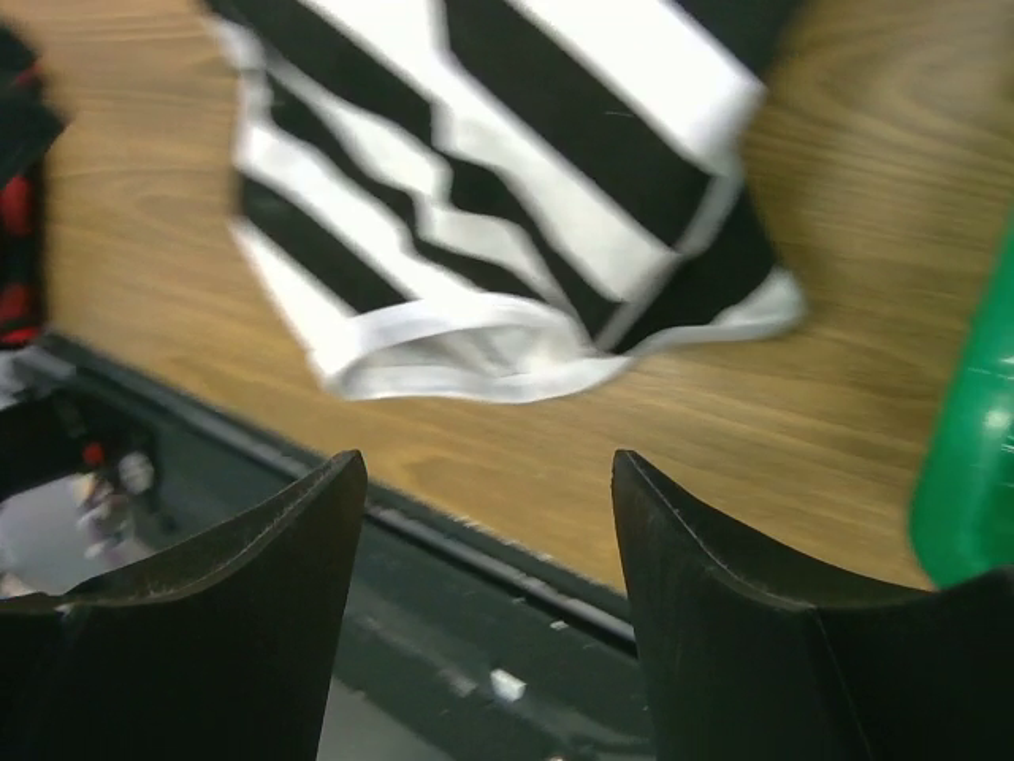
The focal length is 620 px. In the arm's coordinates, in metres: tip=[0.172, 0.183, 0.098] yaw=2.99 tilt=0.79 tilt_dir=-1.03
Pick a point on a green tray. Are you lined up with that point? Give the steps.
Green tray: at (962, 506)
Where the gripper would land if lowered vertically: (630, 376)
Offset right in the picture ~ 0.095 m
Offset up in the picture ~ 0.002 m
Picture right, in the arm's axes = (cos(yaw), sin(yaw)) = (cos(2.99), sin(2.99)) = (-0.989, 0.151)
Picture up, in the arm's axes = (-sin(yaw), cos(yaw)) = (-0.151, -0.989)
Move = offset right * picture right + offset up * picture up = 0.095 * (-0.989, 0.151) + 0.002 * (-0.151, -0.989) = (-0.094, 0.012) m
Goal = tip + move = (0.172, 0.183) + (-0.094, 0.012) = (0.078, 0.195) m
Distance to move = sqrt((-0.094)**2 + 0.012**2) = 0.095 m
Lined up (within 0.02 m)? 0.095 >= 0.02, so no
